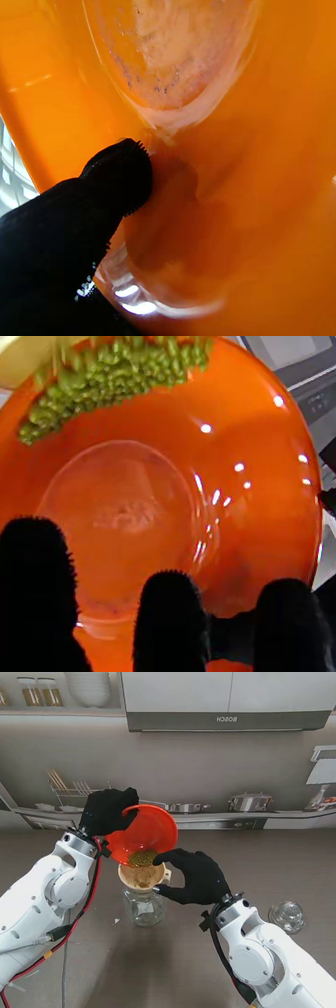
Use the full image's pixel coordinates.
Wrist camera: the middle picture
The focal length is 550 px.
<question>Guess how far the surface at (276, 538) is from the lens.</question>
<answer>Close to 271 mm.</answer>
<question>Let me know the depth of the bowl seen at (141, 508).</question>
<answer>The depth is 258 mm.</answer>
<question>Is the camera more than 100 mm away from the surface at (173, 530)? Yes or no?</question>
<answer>Yes.</answer>
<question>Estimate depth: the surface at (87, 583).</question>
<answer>I'd say 249 mm.</answer>
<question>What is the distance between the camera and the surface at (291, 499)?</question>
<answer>Somewhere near 266 mm.</answer>
